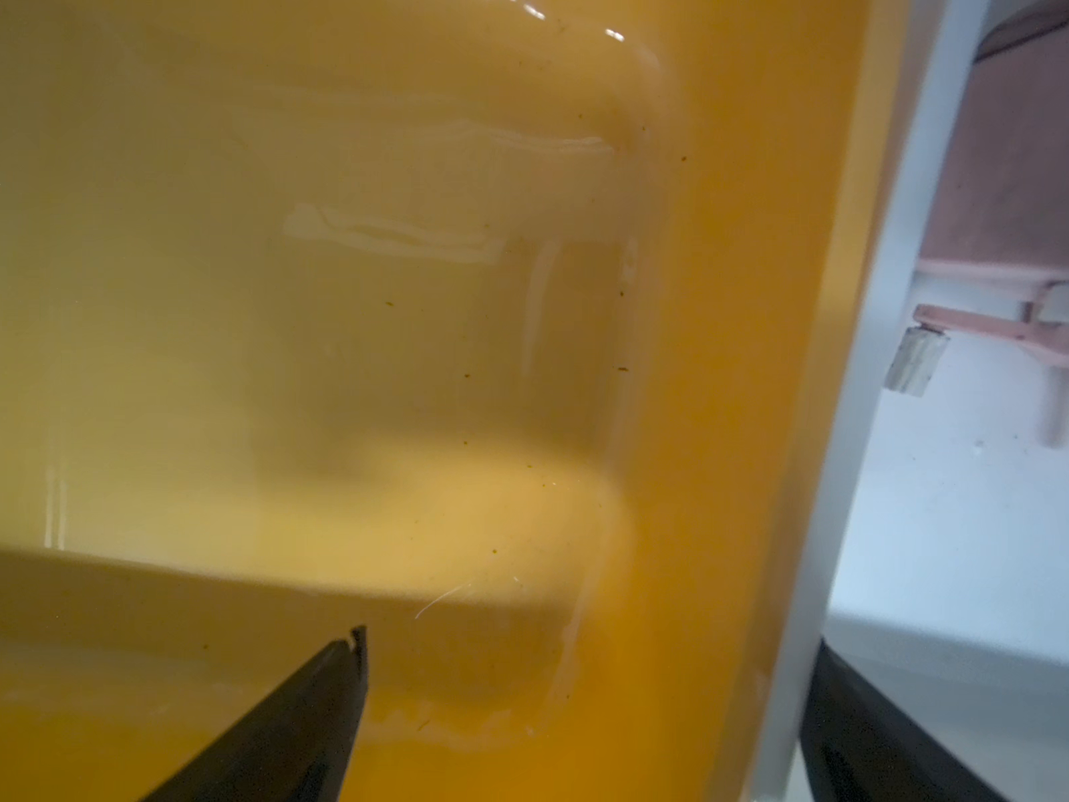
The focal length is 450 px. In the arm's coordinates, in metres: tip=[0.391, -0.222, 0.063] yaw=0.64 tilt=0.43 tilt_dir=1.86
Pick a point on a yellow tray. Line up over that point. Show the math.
Yellow tray: pixel (385, 296)
Going straight down, the gripper lands at: (542, 562)
Offset right in the image ≈ -0.046 m
Offset up in the image ≈ 0.079 m
Image right, in the arm's axes = (cos(yaw), sin(yaw)) = (cos(0.64), sin(0.64)) = (0.802, 0.597)
Image up, in the arm's axes = (-sin(yaw), cos(yaw)) = (-0.597, 0.802)
Move = offset right × image right + offset up × image up = -0.046 × (0.802, 0.597) + 0.079 × (-0.597, 0.802) = (-0.084, 0.036) m
Goal = tip + move = (0.391, -0.222) + (-0.084, 0.036) = (0.307, -0.186) m
Length of the move = √((-0.084)² + 0.036²) = 0.091 m
Lined up before the move (within 0.02 m)? 0.091 ≥ 0.02, so no
